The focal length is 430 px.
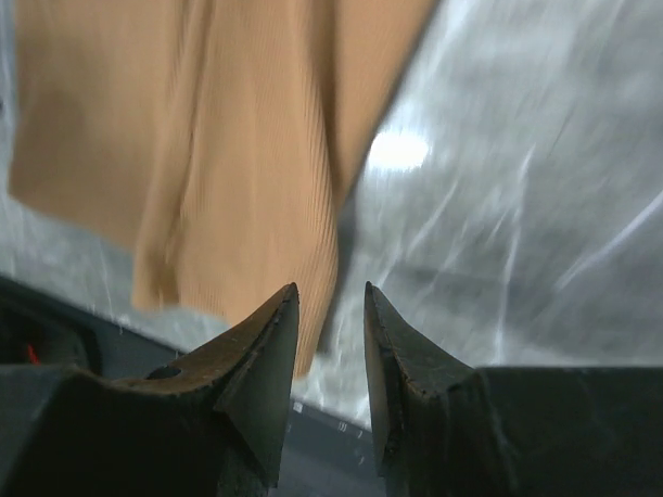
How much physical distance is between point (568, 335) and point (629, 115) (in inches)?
3.00

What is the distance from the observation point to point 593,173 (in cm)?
12.6

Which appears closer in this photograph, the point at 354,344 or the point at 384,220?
the point at 384,220

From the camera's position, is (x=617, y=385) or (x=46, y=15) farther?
(x=46, y=15)

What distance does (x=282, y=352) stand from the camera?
0.12m

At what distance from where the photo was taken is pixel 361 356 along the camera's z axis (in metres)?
0.20

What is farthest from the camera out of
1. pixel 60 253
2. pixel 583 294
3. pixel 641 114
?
pixel 60 253

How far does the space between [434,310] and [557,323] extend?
0.04 meters

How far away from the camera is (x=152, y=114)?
0.19m

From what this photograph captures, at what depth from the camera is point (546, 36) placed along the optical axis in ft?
0.38

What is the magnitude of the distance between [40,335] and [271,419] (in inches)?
11.43

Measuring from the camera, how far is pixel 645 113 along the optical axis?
114 millimetres

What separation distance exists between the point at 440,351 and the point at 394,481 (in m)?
0.03

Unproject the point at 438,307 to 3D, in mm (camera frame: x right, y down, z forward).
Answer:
(43, 23, 168)

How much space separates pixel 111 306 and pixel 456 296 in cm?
22.1

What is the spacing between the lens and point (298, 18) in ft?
0.48

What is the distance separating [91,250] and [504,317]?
23.5cm

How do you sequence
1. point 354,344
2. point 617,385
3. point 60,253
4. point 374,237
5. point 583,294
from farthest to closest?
point 60,253 → point 354,344 → point 374,237 → point 583,294 → point 617,385

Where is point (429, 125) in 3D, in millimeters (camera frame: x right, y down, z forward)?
(33, -41, 142)

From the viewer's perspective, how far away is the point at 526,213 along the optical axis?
0.14 metres

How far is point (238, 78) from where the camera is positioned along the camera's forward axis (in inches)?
6.58

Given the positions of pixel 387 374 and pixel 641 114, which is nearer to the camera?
pixel 387 374

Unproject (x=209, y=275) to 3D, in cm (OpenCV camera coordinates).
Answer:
(-5.9, 1.3, 21.0)
